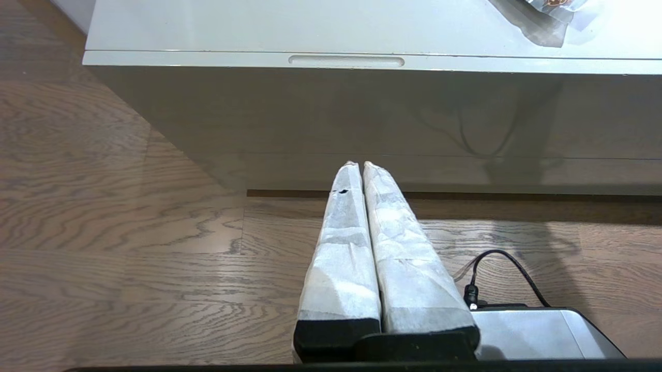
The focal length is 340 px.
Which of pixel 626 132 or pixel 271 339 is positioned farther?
pixel 271 339

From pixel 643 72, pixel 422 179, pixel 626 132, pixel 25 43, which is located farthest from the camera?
pixel 25 43

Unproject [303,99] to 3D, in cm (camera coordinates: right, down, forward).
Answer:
(-3.8, -11.4, 42.1)

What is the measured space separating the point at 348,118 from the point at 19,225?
3.395 ft

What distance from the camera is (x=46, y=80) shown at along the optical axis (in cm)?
104.7

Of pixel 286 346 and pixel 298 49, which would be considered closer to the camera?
pixel 298 49

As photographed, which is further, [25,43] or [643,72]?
[25,43]

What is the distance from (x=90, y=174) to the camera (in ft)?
3.162

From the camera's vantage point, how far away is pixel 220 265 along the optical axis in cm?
90.1

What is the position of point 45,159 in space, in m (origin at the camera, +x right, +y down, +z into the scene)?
(-0.848, -0.092, 0.978)

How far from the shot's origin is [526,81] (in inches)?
14.77

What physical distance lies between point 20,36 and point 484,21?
142.9cm

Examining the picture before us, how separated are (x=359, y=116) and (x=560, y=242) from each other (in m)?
0.797

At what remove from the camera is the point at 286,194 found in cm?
95.3

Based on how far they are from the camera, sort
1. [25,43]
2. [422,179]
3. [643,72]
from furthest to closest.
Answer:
[25,43], [422,179], [643,72]

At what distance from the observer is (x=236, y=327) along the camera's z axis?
0.863 meters

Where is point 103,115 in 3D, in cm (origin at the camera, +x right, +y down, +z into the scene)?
(-70.2, -22.9, 101.3)

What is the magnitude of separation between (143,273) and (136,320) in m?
0.119

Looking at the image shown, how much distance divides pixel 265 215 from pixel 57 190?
0.607 meters

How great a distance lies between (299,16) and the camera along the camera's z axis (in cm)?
37.3

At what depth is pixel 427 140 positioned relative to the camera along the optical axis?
538mm

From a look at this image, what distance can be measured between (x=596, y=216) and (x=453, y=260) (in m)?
0.440

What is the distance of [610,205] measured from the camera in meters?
0.957
